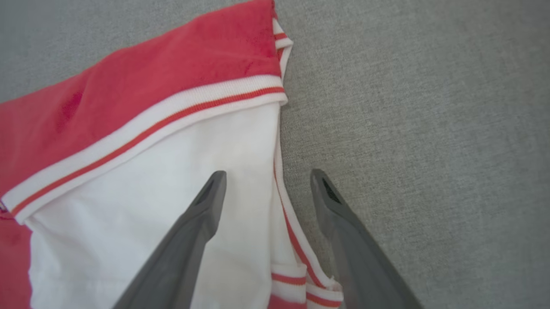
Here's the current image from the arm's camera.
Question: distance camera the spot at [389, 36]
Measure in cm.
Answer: 12.4 cm

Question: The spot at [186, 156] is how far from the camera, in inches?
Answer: 4.5 in

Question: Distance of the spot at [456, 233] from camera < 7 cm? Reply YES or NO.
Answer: NO

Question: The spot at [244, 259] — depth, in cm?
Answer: 10.7 cm

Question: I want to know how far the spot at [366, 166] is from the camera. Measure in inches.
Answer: 4.6 in

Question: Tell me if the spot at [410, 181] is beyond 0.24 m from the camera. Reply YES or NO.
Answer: NO

